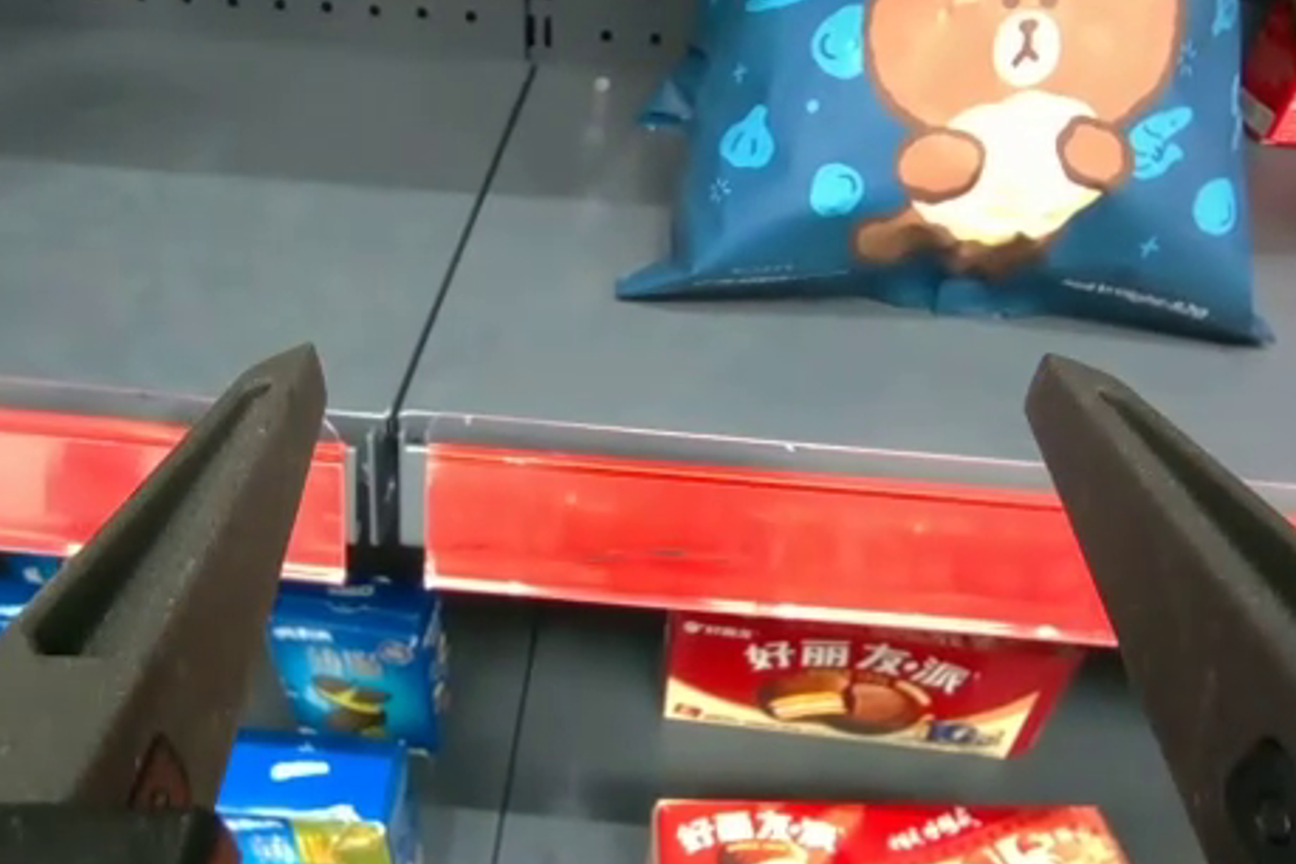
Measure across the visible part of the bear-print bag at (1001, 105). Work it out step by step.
True size ~ 16.6 cm
Opposite edges: (694, 82), (1237, 123)
Size in the image = sqrt((1237 - 694)**2 + (123 - 82)**2) = 545 px
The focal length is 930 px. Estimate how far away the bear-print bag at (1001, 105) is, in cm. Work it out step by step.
Depth = focal length * true size / size in the image = 930 * 16.6 / 545 = 28.3 cm
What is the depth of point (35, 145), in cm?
38.3
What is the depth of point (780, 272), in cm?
30.7
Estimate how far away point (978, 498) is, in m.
0.25
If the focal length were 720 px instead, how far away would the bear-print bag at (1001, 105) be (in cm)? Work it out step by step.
Depth = focal length * true size / size in the image = 720 * 16.6 / 545 = 21.9 cm
